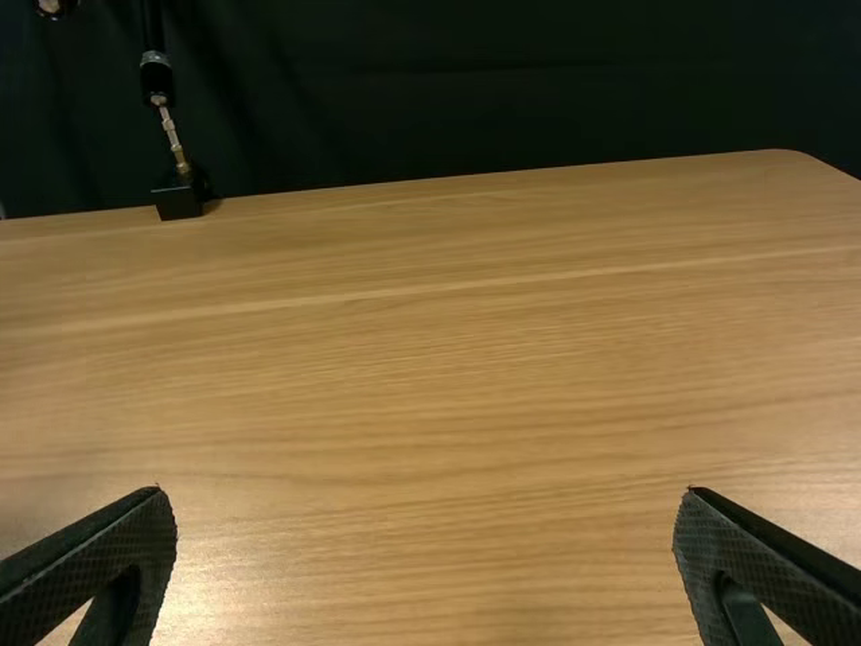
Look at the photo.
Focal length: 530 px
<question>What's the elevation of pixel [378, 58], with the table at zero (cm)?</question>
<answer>11.2</answer>
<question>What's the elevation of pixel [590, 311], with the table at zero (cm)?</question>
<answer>0.0</answer>
